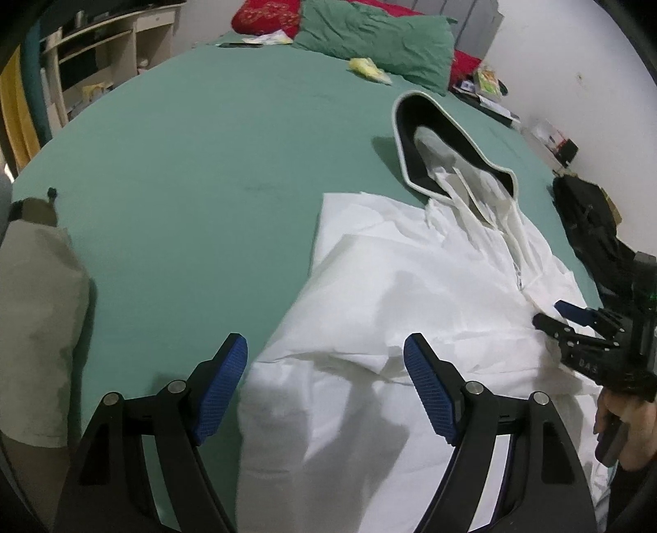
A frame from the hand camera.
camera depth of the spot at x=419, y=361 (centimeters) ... 10
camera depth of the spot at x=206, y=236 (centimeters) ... 18
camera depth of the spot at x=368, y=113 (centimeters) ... 37
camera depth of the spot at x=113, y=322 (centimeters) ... 12
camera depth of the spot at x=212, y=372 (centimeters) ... 8
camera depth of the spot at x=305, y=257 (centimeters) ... 19
